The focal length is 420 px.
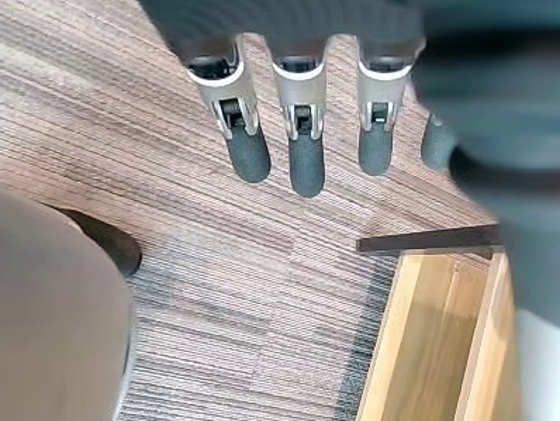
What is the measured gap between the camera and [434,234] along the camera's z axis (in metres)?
0.475

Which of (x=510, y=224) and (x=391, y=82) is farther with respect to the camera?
(x=391, y=82)

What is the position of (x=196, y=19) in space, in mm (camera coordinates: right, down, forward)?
(-16, -36, 88)

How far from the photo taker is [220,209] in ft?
1.896

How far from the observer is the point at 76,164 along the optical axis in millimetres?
530

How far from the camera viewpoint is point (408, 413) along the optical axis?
51.7 cm

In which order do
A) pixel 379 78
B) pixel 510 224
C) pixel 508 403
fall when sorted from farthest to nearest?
pixel 508 403, pixel 379 78, pixel 510 224

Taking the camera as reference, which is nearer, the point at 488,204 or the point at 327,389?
the point at 488,204

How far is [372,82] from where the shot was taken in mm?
140

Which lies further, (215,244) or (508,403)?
(215,244)

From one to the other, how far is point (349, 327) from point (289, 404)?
0.142 m

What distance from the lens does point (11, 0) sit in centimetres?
52.7

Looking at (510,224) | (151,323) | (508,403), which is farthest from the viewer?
(151,323)

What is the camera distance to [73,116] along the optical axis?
535 mm

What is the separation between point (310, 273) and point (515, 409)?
32.2 cm

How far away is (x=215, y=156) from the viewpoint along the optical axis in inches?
22.96

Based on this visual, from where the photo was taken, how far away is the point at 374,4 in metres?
0.069

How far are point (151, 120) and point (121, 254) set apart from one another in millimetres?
174

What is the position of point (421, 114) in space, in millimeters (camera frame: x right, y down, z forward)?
(235, -158, 700)

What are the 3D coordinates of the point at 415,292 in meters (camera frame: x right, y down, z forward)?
(0.181, 0.108, 0.543)

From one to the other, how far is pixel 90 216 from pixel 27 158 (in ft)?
0.294

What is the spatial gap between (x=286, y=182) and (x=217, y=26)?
0.525 metres

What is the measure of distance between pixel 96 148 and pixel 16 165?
3.27 inches
